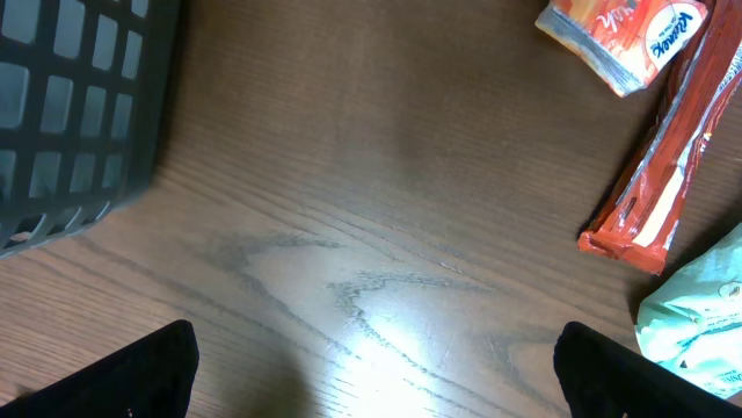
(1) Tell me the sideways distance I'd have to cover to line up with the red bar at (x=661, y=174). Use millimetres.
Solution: Right: 169 mm
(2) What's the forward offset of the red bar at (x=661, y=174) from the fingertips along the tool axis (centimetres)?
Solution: About 13.5 cm
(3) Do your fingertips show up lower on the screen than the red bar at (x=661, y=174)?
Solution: Yes
